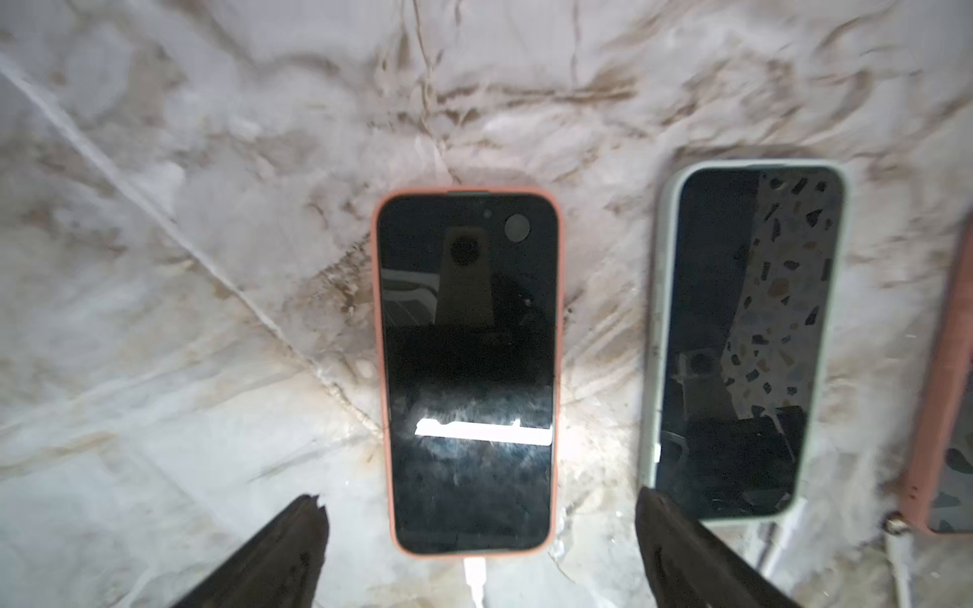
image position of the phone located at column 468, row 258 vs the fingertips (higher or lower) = Higher.
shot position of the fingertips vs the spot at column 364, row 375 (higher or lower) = Lower.
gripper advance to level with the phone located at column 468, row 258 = 63 millimetres.
